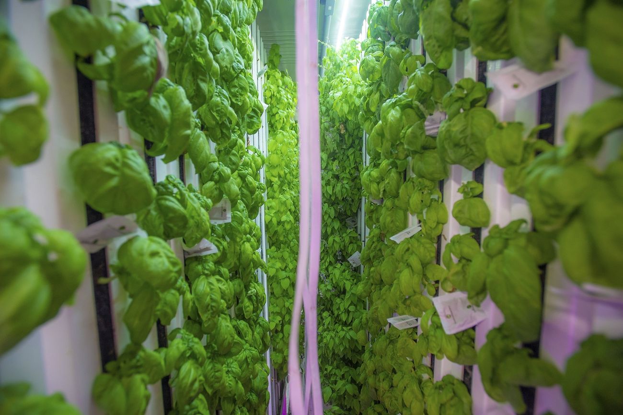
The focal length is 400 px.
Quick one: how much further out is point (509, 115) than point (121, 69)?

The depth gap between point (121, 69) and the farther point (509, 115) is 0.060 metres.

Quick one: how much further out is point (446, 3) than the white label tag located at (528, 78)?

The depth gap between the white label tag located at (528, 78) and the farther point (446, 3) is 0.060 metres.

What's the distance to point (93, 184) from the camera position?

Along the camera's viewing axis, point (93, 184) is 0.383 metres out.

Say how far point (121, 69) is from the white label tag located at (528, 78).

Taking depth into account, point (121, 69) and the white label tag located at (528, 78) are 0.399 metres apart.

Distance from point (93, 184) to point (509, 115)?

From point (509, 115) to point (93, 184) it is 0.440 metres.

